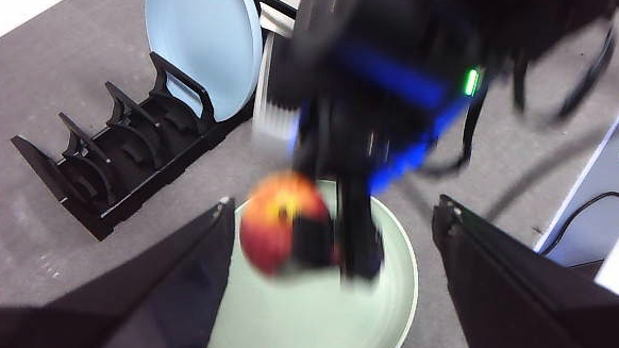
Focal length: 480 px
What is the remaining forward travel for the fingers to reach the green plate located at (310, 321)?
About 225 mm
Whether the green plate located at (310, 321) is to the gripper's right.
No
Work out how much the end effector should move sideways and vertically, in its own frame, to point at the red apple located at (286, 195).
Left: 25 mm and down: 55 mm
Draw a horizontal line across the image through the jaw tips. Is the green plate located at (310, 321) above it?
No
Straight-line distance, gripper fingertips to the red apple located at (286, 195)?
About 122 mm
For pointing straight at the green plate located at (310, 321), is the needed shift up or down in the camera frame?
Down
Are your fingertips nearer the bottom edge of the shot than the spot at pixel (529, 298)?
No
